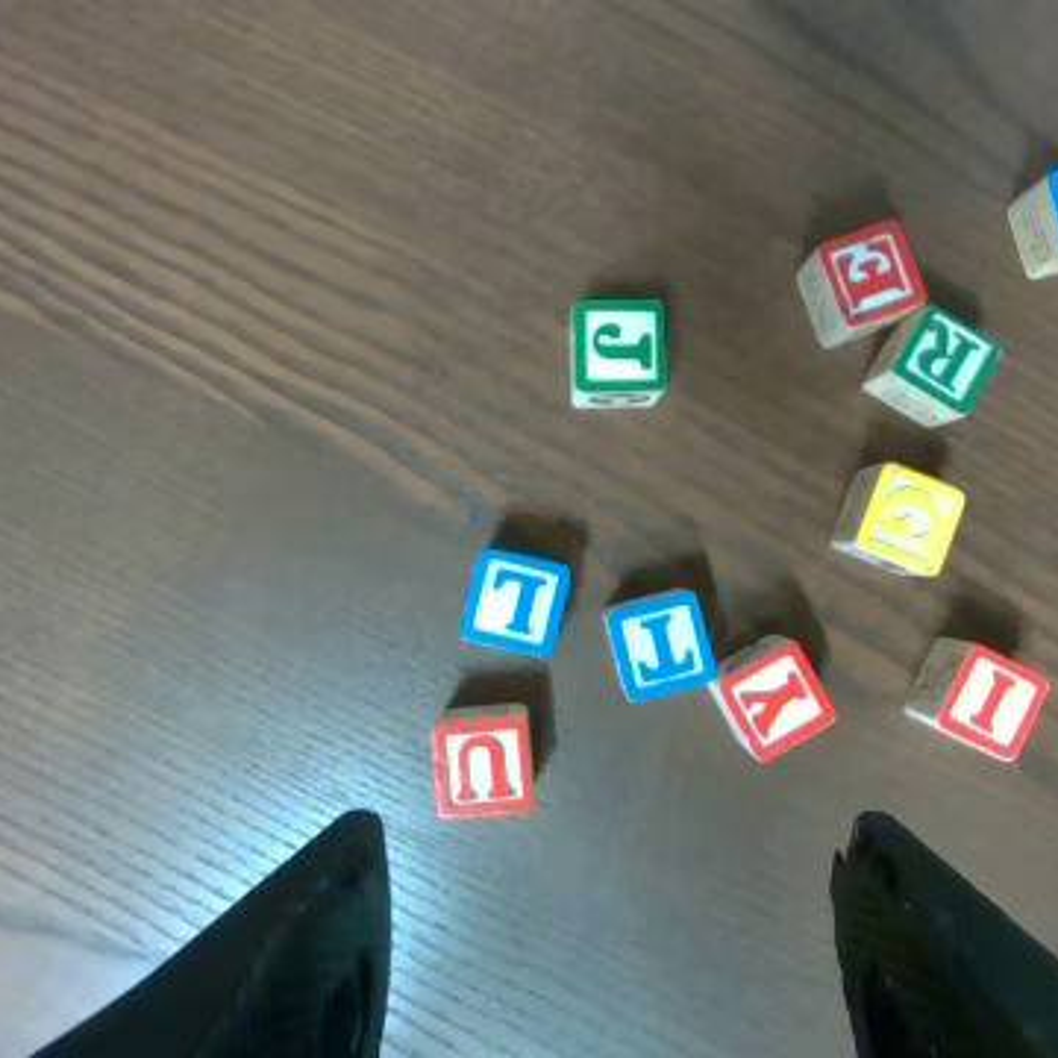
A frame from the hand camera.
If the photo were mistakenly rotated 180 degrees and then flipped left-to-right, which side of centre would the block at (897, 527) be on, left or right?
right
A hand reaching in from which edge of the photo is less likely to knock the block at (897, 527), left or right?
left
